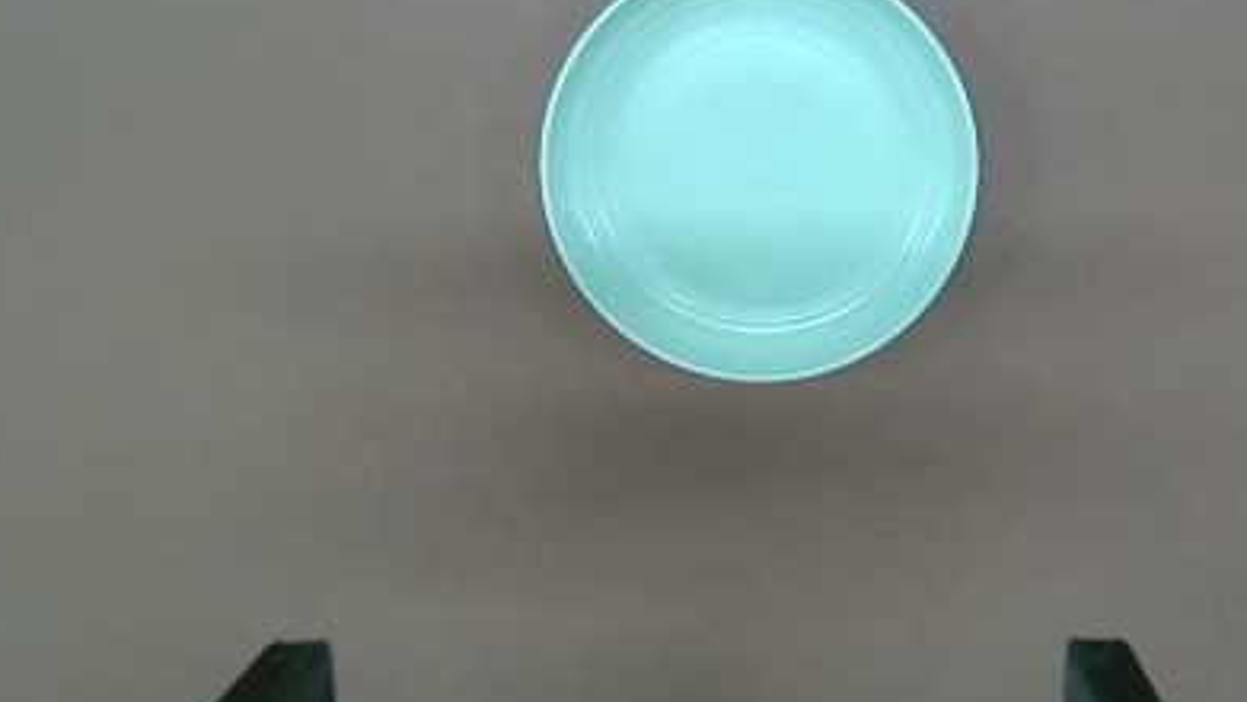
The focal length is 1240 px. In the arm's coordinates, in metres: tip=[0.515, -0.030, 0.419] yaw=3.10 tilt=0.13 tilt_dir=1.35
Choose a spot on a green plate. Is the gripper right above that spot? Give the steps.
Green plate: at (760, 135)
Where the gripper would land: (779, 140)
Offset right in the image ≈ -0.008 m
Offset up in the image ≈ 0.002 m
Image right, in the arm's axes = (cos(yaw), sin(yaw)) = (cos(3.10), sin(3.10)) = (-0.999, 0.042)
Image up, in the arm's axes = (-sin(yaw), cos(yaw)) = (-0.042, -0.999)
Move = offset right × image right + offset up × image up = -0.008 × (-0.999, 0.042) + 0.002 × (-0.042, -0.999) = (0.008, -0.002) m
Target = tip + move = (0.515, -0.030) + (0.008, -0.002) = (0.523, -0.032) m
Distance to move = √(0.008² + (-0.002)²) = 0.008 m
Lined up (within 0.02 m)? 0.008 < 0.02, so yes
